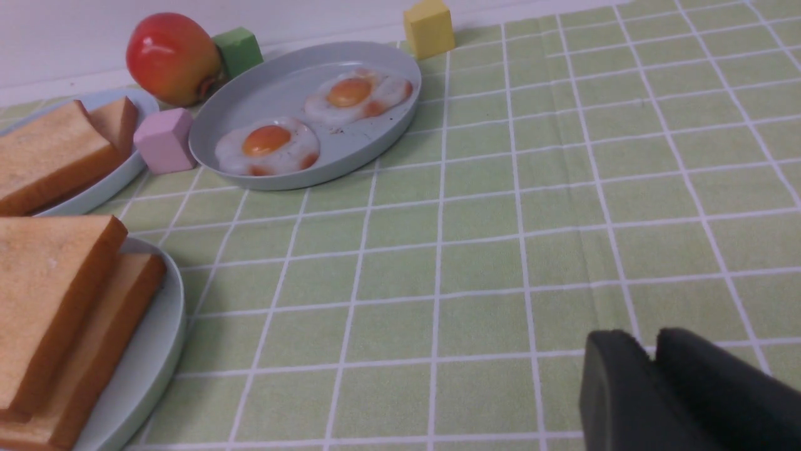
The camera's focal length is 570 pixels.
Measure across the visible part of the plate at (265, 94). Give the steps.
Physical size ≈ 18.4 cm
Edges: (193, 155), (421, 79)
Size in pixels = √((421 - 193)² + (155 - 79)²) = 240 px
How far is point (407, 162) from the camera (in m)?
0.397
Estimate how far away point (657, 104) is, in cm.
38.4
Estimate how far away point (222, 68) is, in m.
0.520
